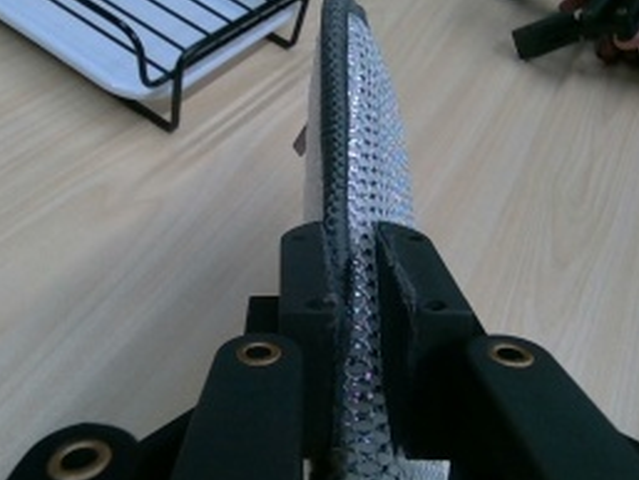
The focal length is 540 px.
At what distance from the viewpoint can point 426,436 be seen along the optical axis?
0.265 ft

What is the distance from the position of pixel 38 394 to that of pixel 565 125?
13.13 inches

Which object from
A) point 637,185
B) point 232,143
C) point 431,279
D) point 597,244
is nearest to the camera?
point 431,279

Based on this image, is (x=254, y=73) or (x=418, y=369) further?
(x=254, y=73)

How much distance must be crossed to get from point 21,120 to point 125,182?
57 millimetres

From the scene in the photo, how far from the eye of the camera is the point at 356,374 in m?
0.089

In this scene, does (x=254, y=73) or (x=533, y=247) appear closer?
(x=533, y=247)

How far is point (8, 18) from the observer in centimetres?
23.6

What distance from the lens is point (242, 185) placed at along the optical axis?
243mm

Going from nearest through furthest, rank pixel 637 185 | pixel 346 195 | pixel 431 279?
pixel 431 279 → pixel 346 195 → pixel 637 185

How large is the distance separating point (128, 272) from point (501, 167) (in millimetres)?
209

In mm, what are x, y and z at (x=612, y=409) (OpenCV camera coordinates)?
(121, 70, 226)

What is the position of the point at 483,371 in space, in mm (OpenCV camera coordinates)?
(20, 16, 68)

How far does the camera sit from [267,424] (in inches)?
2.31

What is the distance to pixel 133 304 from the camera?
0.636 feet

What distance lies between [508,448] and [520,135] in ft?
0.997

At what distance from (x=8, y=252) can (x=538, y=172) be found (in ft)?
0.890

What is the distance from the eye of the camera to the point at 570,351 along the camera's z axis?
238mm

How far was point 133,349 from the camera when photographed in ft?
0.605

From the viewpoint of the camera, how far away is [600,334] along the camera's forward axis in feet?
0.817

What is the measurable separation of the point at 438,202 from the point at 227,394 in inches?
8.84

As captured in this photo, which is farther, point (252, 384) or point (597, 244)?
point (597, 244)

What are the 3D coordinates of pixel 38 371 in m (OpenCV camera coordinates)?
(-0.091, 0.043, 0.171)
